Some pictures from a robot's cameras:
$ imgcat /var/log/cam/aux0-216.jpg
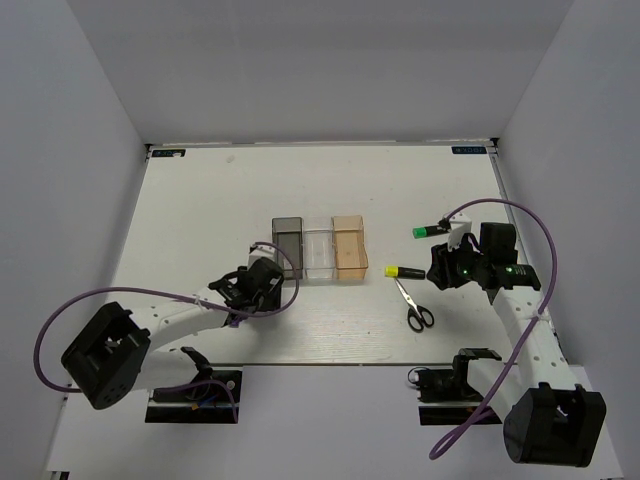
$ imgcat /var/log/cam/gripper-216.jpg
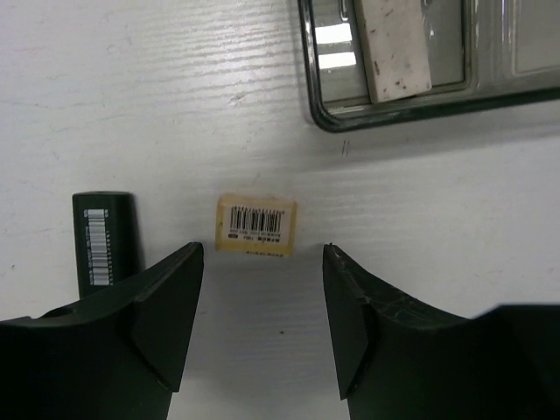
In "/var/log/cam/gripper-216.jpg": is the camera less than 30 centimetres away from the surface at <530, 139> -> Yes.
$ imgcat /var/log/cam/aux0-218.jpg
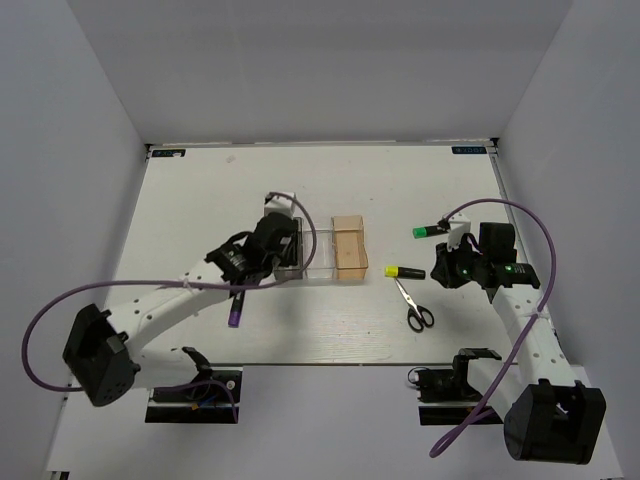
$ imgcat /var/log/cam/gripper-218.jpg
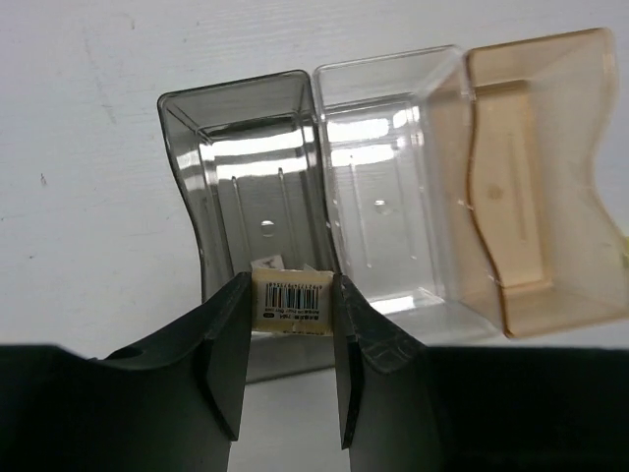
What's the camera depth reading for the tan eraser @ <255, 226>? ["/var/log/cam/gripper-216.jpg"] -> 14.0 centimetres.
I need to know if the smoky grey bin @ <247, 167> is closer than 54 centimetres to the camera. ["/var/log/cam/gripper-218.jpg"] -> Yes.
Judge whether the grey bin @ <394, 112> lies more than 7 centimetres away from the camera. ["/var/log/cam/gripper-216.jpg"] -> Yes.
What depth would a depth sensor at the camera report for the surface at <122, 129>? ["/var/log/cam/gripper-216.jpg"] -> 14.2 centimetres.
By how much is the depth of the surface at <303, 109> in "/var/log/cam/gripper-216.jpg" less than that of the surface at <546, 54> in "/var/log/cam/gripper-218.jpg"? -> 10.1 centimetres.
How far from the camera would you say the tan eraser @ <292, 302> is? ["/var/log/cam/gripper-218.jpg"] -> 14.0 centimetres.
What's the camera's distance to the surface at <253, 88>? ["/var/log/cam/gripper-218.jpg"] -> 20.5 centimetres.
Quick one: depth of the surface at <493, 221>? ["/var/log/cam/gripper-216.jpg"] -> 15.1 centimetres.
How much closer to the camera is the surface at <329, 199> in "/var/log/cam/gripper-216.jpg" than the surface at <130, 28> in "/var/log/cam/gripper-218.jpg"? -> 10.3 centimetres.
